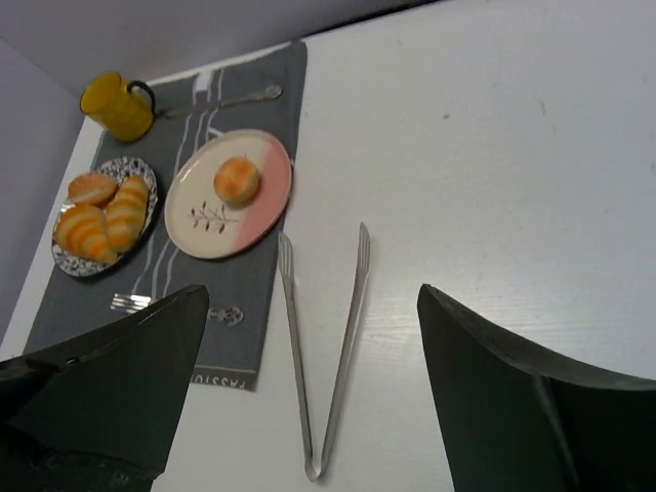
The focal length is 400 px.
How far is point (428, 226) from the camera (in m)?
0.46
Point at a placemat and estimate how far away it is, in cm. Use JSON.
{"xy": [74, 308], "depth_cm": 60.7}
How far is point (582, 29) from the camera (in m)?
0.49
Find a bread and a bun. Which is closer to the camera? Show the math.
Bread: pixel (238, 176), depth ≈ 53.7 cm
Bun: pixel (92, 189), depth ≈ 64.1 cm
Compare the depths: 53.7 < 64.1
Answer: bread
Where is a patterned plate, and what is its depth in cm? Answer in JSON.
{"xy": [119, 168], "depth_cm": 68.1}
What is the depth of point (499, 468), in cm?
8.1
